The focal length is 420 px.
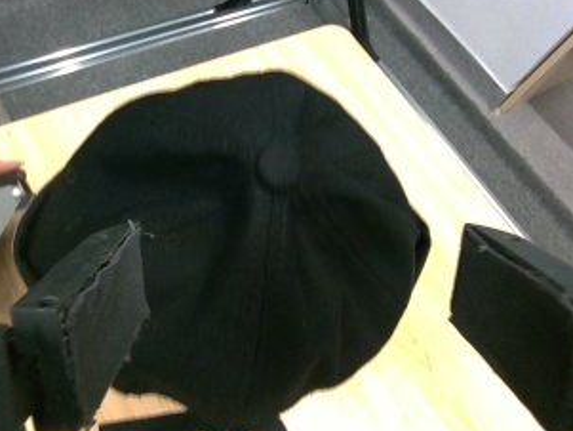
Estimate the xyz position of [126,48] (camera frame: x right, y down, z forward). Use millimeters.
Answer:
(-496, -516, 1254)

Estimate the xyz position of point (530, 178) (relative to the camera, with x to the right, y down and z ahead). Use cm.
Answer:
(78.9, -12.0, 138.3)

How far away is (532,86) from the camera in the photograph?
137.4 cm

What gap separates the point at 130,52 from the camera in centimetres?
125.5

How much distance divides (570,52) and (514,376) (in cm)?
150.9

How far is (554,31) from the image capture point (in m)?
1.213

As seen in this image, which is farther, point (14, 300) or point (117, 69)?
point (117, 69)

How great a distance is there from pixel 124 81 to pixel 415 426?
118.6cm

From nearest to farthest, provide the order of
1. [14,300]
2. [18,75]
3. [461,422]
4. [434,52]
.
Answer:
1. [14,300]
2. [461,422]
3. [18,75]
4. [434,52]

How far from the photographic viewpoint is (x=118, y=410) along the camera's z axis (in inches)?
12.62

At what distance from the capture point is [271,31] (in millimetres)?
1427

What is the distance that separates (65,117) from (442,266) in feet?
1.401

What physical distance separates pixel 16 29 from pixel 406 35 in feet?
4.257

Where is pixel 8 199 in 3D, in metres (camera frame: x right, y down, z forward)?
(-0.184, -0.011, 0.263)

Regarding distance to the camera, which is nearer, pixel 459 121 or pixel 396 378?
pixel 396 378

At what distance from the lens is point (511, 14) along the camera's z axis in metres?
1.269

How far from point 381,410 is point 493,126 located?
1.326 metres

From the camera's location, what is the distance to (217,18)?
138.7 centimetres

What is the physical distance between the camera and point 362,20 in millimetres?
1338

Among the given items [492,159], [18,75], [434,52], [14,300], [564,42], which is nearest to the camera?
[14,300]

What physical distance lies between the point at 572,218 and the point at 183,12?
1.421 metres

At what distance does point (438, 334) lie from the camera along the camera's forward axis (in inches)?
16.19

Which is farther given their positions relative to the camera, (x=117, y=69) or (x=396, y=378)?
(x=117, y=69)
